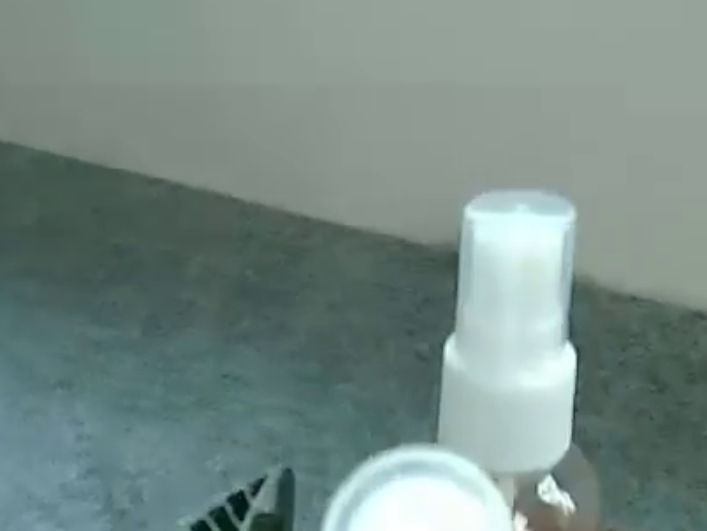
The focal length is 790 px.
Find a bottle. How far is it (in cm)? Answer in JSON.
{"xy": [507, 403], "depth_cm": 13.0}
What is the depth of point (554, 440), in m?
0.14
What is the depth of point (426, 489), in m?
0.08
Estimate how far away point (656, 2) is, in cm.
28.6
